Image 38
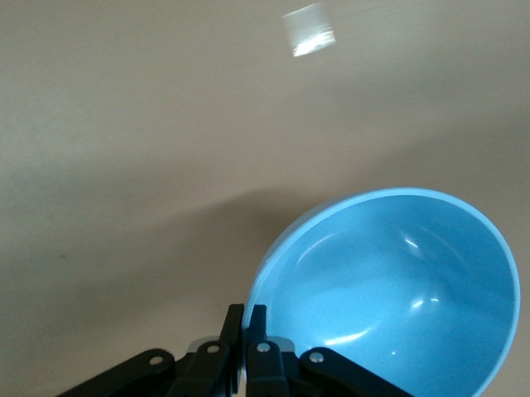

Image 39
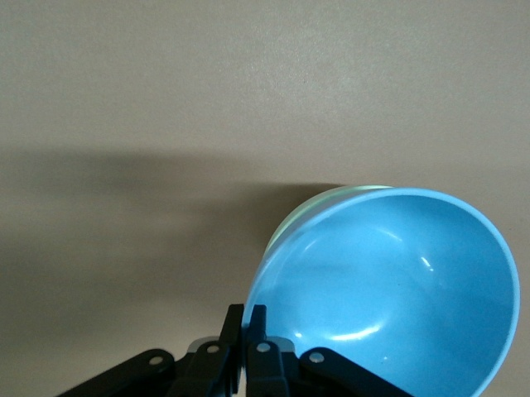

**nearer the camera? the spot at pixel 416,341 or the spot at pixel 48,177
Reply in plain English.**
That would be the spot at pixel 416,341.

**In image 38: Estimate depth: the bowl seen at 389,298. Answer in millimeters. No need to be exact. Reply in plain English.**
Depth: 174 mm.

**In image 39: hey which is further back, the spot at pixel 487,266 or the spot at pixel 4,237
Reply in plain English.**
Farther: the spot at pixel 4,237

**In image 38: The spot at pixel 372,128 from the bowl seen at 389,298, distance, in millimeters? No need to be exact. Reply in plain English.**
137 mm

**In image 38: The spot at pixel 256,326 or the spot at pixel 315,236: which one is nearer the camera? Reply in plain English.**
The spot at pixel 256,326 is nearer the lens.

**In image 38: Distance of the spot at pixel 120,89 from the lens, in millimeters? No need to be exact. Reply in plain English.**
The camera is 221 mm from the spot at pixel 120,89.

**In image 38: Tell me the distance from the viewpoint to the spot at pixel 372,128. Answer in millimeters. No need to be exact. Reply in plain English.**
Depth: 252 mm.

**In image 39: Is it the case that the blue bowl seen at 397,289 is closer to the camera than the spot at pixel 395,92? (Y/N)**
Y.

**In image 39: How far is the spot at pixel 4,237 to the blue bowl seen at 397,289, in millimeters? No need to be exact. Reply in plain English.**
roughly 258 mm

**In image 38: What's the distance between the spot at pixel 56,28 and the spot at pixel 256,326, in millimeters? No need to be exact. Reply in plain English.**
It's about 223 mm.

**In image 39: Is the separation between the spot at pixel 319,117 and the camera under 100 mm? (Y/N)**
N.

